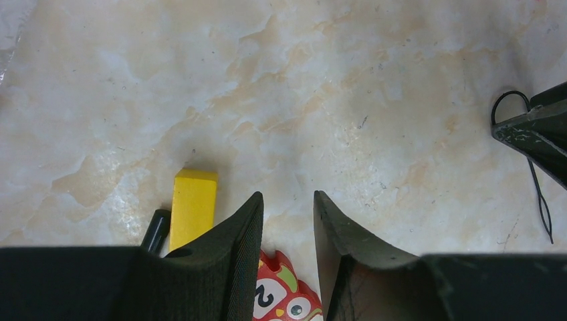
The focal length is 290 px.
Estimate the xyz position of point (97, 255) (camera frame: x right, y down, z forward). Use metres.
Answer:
(-0.022, 0.011, 0.033)

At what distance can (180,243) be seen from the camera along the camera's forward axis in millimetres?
176

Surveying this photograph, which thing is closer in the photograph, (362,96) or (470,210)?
(362,96)

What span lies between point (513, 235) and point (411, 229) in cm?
10.1

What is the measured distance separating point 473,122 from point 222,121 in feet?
0.634

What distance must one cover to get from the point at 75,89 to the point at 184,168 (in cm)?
8.0

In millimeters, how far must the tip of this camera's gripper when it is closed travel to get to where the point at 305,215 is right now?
69

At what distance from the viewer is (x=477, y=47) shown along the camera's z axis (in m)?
0.217

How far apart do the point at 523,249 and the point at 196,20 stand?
32.5cm

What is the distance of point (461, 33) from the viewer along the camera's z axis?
21.3 cm

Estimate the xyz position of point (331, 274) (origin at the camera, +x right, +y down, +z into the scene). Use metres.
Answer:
(0.013, 0.035, 0.089)

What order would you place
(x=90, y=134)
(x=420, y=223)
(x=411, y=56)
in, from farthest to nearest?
(x=420, y=223) → (x=411, y=56) → (x=90, y=134)

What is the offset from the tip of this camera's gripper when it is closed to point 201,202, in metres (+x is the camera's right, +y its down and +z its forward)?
(-0.052, 0.006, 0.025)

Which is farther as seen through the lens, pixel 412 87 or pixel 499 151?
pixel 499 151

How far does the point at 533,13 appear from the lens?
0.221 m

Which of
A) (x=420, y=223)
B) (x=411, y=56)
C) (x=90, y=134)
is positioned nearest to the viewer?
(x=90, y=134)

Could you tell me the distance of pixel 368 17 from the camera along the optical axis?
0.199m

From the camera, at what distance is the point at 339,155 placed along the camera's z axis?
0.211 metres

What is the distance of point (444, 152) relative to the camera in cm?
22.6

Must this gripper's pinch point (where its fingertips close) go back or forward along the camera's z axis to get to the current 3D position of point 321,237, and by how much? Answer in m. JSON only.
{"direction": "back", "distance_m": 0.036}

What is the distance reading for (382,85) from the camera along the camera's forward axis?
20.9 cm

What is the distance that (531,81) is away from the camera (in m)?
0.230

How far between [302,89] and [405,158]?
0.095m

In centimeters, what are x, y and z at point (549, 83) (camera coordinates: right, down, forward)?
(21.4, -6.3, 23.3)

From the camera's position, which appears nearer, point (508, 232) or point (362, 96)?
point (362, 96)

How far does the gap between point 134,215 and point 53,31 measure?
12.0 cm

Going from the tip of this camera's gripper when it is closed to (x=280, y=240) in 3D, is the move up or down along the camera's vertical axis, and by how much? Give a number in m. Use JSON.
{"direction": "down", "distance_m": 0.040}
